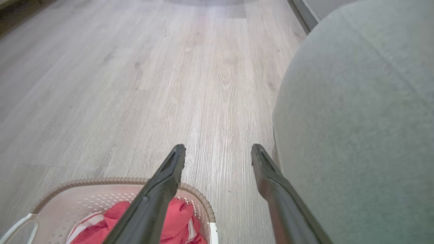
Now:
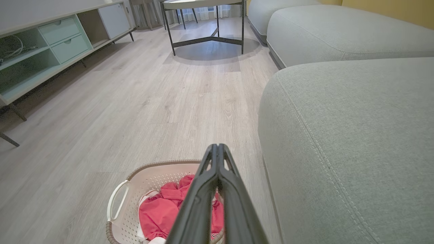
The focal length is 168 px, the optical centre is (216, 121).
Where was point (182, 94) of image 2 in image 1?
[162, 46]
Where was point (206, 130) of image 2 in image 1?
[192, 105]
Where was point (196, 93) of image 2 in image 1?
[181, 46]
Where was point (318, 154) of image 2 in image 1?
out of view
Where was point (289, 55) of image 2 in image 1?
out of view
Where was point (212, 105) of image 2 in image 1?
[203, 67]
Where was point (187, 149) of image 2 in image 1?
[160, 136]
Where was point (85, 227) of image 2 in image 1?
out of view
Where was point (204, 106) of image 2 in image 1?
[192, 67]
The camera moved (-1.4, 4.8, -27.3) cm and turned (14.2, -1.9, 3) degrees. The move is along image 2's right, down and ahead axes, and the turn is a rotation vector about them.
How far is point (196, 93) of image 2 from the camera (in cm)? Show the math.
Same point in image 1: (181, 46)
Lens distortion: small
With the camera's turn undone = (181, 46) rotated by (-14.2, 1.9, -3) degrees = (187, 94)
Parallax in x = 187 - 196 = -9 px, too small to triangulate
Depth by eye ≈ 113.1 cm
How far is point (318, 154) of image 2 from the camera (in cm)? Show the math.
Same point in image 1: out of view, so can't triangulate
Depth by eye ≈ 27.7 cm
